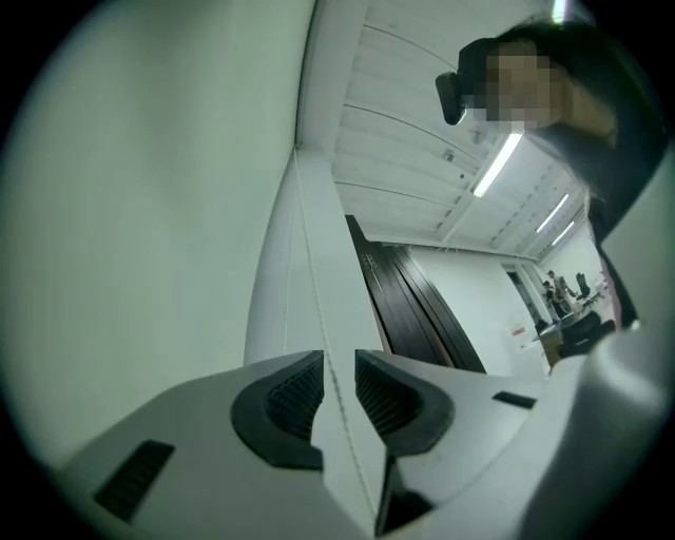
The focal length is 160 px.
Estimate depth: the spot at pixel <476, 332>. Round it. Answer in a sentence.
That's 65 in.

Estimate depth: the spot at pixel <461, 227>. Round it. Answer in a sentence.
That's 89 in.

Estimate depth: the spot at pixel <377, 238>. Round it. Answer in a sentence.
That's 83 in.

